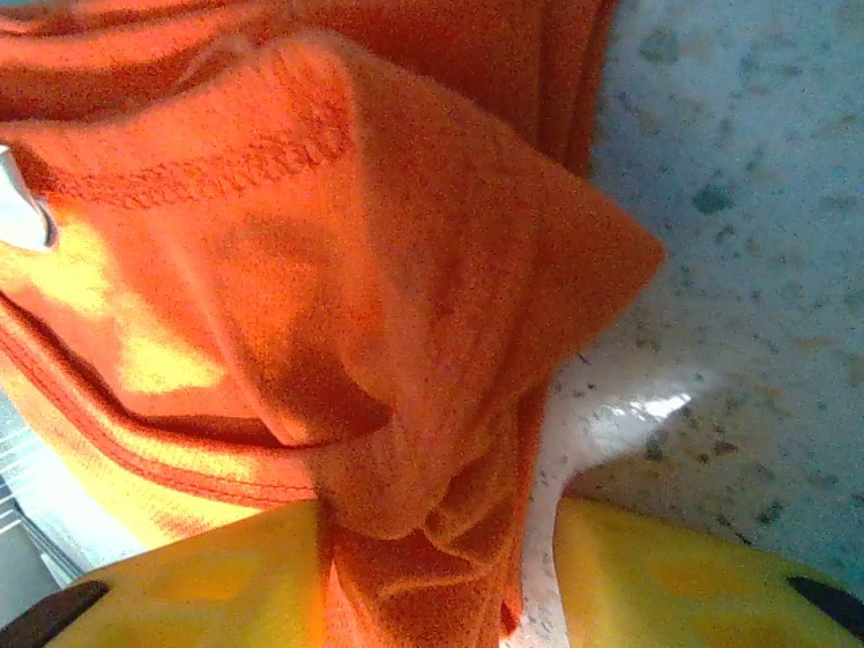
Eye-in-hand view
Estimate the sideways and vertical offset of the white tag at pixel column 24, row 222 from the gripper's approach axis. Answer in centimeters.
7.1 left; 4.9 up
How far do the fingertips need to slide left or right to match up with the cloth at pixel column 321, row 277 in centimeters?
1.8 left
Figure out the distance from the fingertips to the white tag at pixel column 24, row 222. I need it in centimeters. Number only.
8.9
